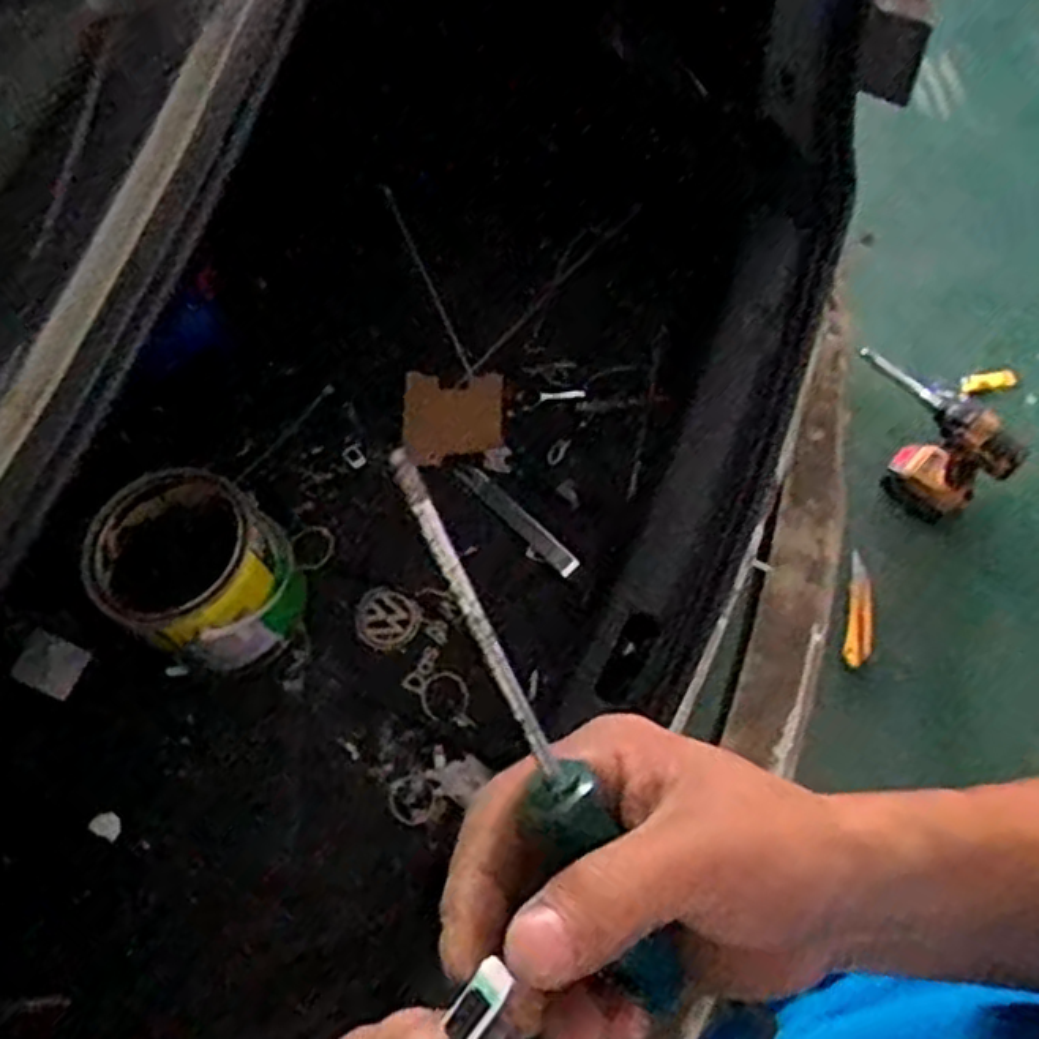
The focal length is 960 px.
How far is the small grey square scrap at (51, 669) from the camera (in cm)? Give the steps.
Opposite edges: (21, 650), (79, 680)
True size ~ 6.7 cm
Apparent size = sqrt((79 - 21)**2 + (680 - 650)**2) = 65 px
Depth = focal length * true size / apparent size = 960 * 6.7 / 65 = 99.0 cm
